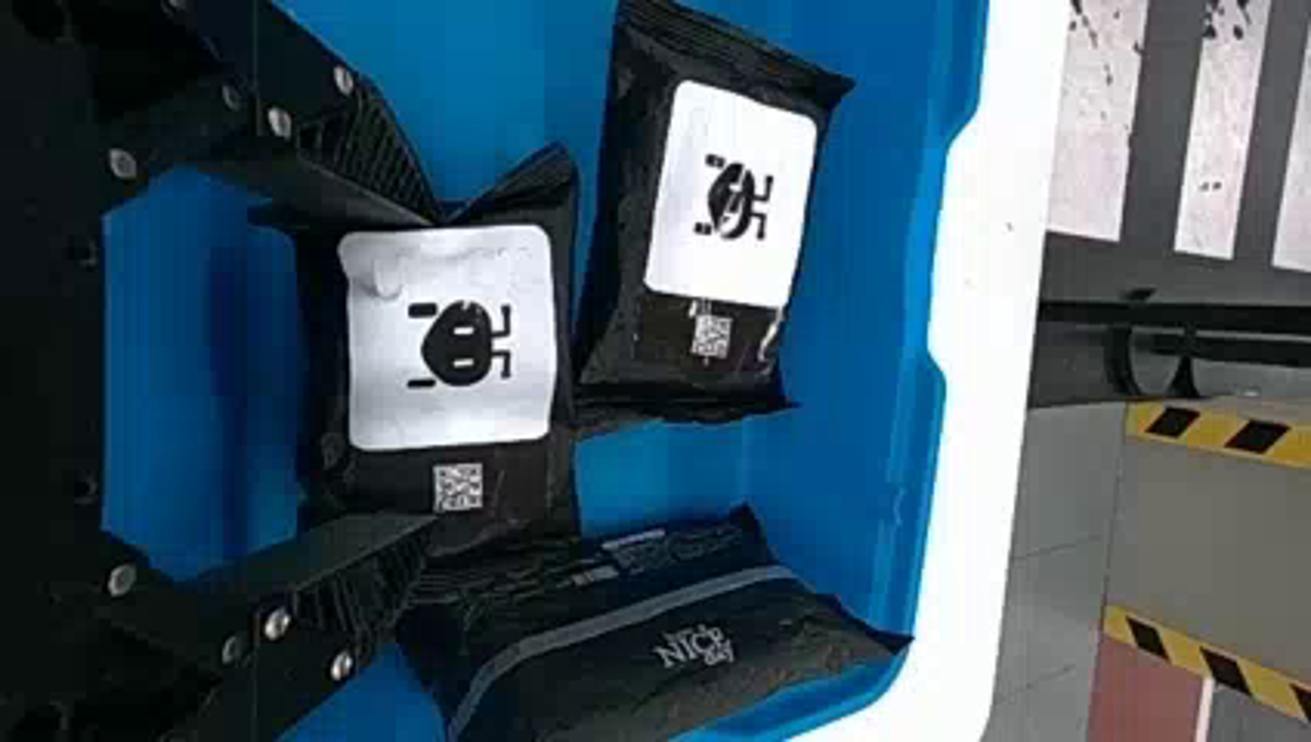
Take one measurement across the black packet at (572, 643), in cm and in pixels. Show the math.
True size ≈ 12.8 cm
Endpoints: (414, 668), (836, 604)
Size in the image = √((836 − 414)² + (668 − 604)²) = 427 px
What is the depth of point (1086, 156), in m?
1.71
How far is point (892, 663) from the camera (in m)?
0.23
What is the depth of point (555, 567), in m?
0.22
